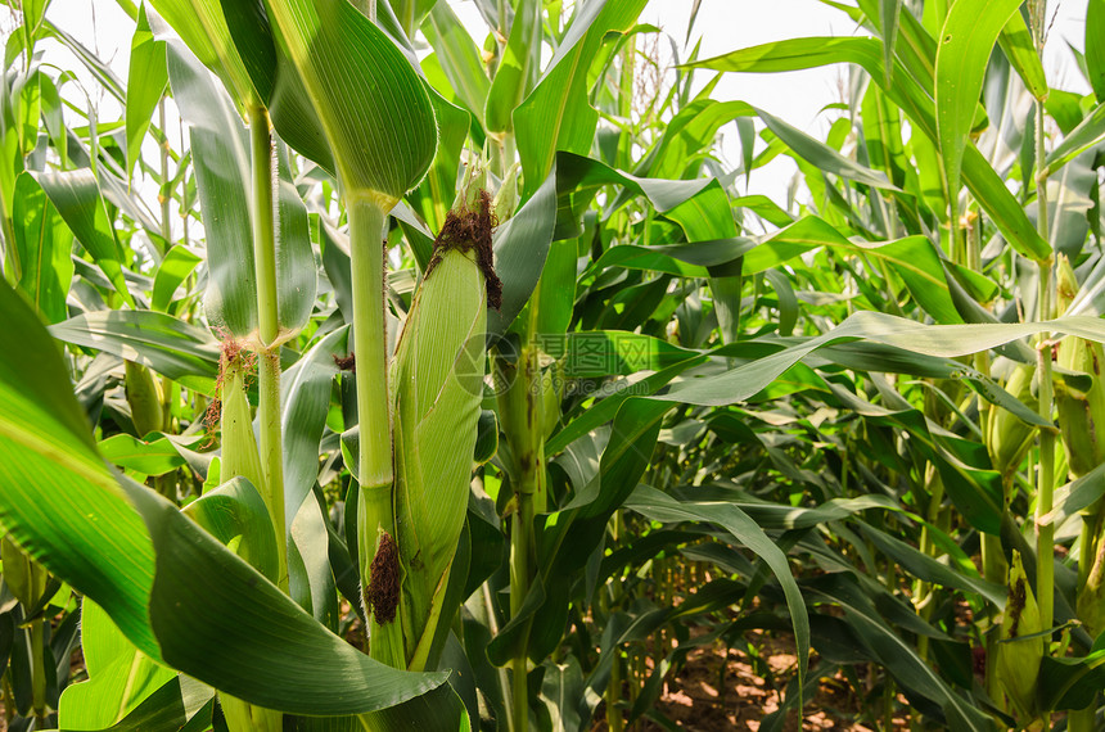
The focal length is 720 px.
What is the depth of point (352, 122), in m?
0.440
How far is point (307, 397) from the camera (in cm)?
62.3
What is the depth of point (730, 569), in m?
1.038
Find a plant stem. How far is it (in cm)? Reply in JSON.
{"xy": [1046, 391], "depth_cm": 77.4}
